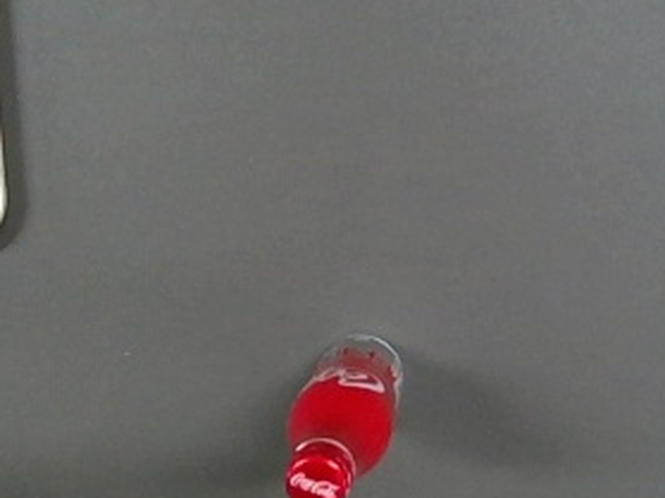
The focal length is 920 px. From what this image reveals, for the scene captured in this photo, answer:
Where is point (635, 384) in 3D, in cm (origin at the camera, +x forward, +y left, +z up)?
(55.2, -18.8, -8.4)

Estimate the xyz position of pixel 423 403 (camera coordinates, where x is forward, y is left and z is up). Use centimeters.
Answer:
(56.8, -5.7, -9.7)

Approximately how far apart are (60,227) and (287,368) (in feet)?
0.535

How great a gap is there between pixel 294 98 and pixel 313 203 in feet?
0.207

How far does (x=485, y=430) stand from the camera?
566 mm

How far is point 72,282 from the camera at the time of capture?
58.5 centimetres

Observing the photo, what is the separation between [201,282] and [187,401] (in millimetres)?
77

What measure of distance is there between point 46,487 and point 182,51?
0.290 metres

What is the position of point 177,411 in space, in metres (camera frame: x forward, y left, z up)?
(0.587, 0.097, -0.103)

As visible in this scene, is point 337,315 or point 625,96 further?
point 337,315

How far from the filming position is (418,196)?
55.3cm

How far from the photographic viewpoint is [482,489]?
1.871 ft

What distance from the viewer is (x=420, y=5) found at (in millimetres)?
540

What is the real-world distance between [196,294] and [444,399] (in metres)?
0.166

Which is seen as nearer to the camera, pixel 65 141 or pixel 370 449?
pixel 370 449

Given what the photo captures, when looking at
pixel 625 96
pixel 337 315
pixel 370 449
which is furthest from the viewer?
pixel 337 315

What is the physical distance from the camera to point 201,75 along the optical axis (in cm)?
55.9

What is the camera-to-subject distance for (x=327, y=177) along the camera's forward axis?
558 mm

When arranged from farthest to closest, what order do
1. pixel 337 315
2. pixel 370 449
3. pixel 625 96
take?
pixel 337 315, pixel 625 96, pixel 370 449

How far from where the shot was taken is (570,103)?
53.7 cm

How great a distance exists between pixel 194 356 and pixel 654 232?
29.3 centimetres

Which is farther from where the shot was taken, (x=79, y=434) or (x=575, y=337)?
(x=79, y=434)

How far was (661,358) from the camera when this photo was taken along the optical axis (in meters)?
0.548
